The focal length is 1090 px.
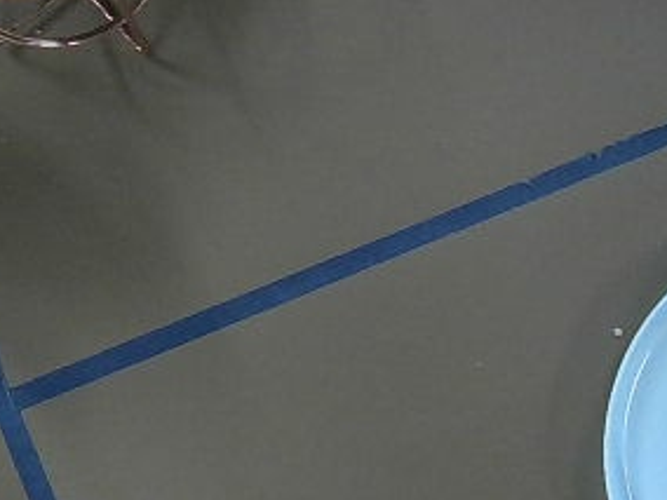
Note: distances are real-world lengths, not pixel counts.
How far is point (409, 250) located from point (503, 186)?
48mm

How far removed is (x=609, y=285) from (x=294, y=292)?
5.25 inches

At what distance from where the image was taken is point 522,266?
1.503 feet

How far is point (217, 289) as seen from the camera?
0.450 meters

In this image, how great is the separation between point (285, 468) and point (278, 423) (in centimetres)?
1.8

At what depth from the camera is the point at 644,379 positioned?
45.2 centimetres

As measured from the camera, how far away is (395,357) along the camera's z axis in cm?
45.2

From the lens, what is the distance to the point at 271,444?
0.446 m

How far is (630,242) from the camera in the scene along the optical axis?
1.514 ft

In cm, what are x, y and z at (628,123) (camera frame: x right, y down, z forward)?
(12.6, -5.4, 46.5)

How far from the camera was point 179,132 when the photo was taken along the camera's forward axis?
45.5 cm

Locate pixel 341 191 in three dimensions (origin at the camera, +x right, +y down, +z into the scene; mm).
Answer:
(4, -24, 456)

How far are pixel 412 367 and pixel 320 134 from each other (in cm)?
10.4

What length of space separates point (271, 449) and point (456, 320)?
93 mm

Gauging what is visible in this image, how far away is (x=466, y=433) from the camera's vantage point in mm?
451

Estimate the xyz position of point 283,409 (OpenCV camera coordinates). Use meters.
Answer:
(-0.021, 0.066, 0.448)

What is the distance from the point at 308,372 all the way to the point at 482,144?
0.395 feet

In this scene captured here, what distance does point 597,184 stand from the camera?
1.518 ft
